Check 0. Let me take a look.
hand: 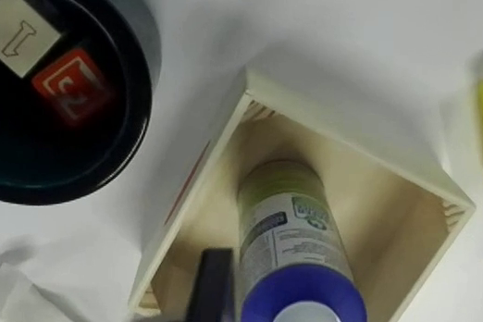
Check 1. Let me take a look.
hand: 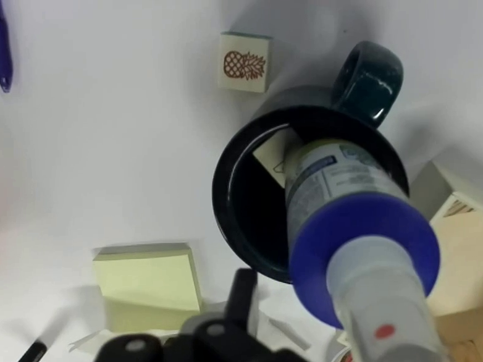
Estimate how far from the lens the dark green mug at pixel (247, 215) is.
0.26m

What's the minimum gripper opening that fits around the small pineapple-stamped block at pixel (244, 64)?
0.03m

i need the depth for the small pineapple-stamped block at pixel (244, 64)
0.27m

